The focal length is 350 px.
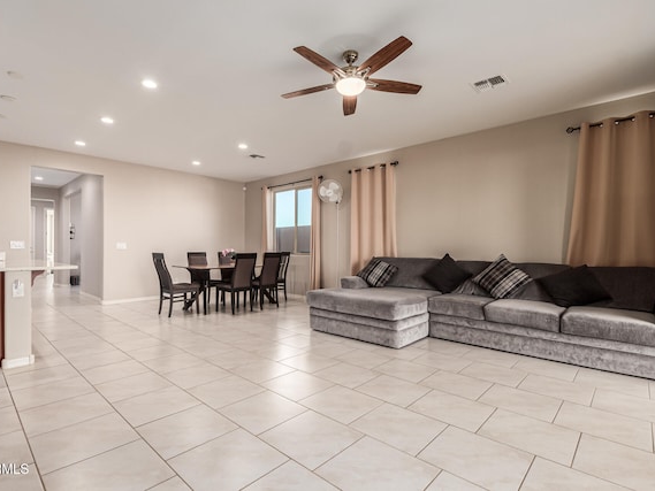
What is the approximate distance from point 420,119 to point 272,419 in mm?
3815

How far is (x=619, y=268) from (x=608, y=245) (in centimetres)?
38

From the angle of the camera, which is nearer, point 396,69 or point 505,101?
point 396,69

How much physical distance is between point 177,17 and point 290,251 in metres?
5.52

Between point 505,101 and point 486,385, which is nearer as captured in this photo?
point 486,385

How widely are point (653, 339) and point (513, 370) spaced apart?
1.05m

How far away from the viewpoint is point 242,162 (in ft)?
21.7

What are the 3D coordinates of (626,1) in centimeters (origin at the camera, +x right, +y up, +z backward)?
(195, 159, -234)

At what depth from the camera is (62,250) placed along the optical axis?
9149 millimetres

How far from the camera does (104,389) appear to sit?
2572 mm

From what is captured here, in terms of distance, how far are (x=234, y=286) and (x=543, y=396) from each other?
13.9ft

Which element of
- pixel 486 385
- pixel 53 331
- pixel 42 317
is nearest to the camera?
pixel 486 385

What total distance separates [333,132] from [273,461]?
4.19 meters

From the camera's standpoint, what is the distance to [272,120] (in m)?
4.41

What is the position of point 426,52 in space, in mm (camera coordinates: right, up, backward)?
(810, 1594, -2889)

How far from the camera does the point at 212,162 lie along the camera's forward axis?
21.6 feet

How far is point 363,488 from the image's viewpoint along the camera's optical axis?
158cm

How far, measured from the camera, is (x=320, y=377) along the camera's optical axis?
2879mm

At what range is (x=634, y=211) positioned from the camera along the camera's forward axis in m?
3.72

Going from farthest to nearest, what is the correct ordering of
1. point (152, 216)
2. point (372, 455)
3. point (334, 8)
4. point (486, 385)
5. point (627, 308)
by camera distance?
point (152, 216), point (627, 308), point (486, 385), point (334, 8), point (372, 455)

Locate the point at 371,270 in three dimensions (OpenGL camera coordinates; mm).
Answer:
(660, -387, -5332)

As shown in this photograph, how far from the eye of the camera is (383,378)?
113 inches

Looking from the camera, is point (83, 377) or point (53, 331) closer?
point (83, 377)
